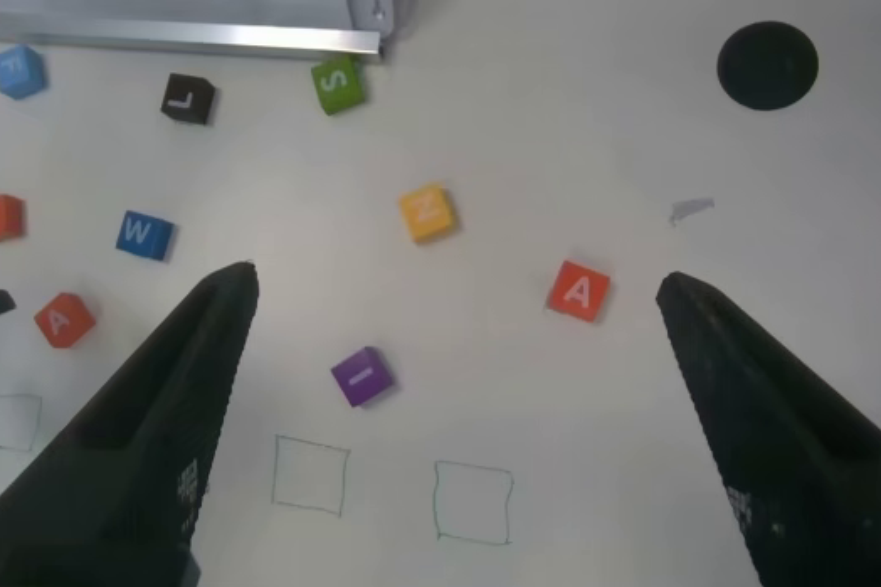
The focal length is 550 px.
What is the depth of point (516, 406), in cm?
35.2
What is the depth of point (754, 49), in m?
0.35
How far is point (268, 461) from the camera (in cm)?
37.4
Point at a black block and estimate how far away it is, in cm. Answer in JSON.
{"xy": [184, 98], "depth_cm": 38.9}
